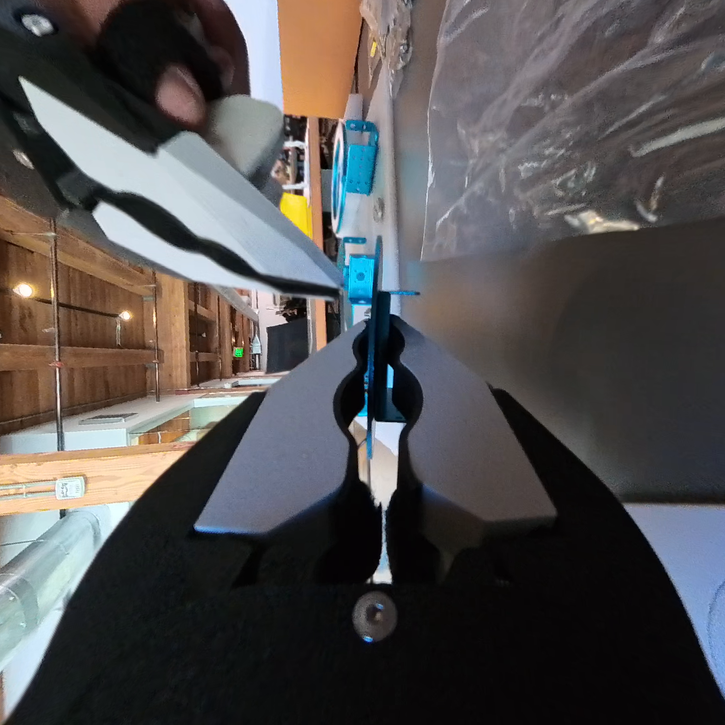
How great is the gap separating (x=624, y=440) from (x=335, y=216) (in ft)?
1.437

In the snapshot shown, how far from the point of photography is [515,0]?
128 mm

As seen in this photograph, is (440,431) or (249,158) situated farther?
(249,158)

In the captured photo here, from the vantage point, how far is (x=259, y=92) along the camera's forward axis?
2.496 feet

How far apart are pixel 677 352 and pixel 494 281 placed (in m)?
0.082

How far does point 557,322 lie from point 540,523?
0.072 meters

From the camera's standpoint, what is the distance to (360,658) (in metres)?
0.047

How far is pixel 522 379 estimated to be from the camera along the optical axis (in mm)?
135

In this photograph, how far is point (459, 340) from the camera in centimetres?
18.5

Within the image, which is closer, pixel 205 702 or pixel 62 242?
pixel 205 702

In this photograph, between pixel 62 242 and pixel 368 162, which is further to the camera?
pixel 62 242

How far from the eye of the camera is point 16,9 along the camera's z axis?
0.099 meters

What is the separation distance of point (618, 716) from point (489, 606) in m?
0.016

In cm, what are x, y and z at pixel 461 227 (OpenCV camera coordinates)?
(4.9, -6.6, 17.7)

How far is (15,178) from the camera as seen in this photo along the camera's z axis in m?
0.147

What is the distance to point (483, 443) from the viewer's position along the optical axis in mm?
79

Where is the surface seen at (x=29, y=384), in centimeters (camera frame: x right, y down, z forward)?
(-334.7, 21.0, 403.8)
